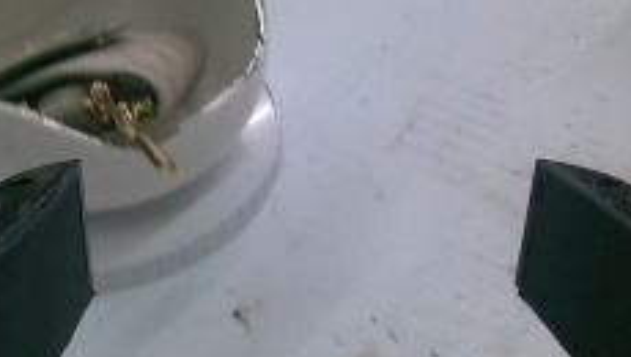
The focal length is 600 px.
Q1. how far apart the spot at column 94, row 245 and the bowl located at column 83, row 12
A1. ~112 millimetres.

Q2. The bowl located at column 83, row 12 is it farther from camera than the spot at column 1, row 152?
A2. Yes.

Q3. How far is the spot at column 83, row 116 from where the picture was taken?
A3. ~190 millimetres.

Q4. If you measured from the camera, how much farther would the spot at column 300, row 42 be than the spot at column 327, row 226?
A4. ~94 millimetres.

Q5. Which sits in front relative to the camera, the spot at column 393, row 152 or the spot at column 94, row 245?
A5. The spot at column 94, row 245.

Q6. Give me the range from the camera to the spot at column 278, row 256.
A6. ~250 millimetres.

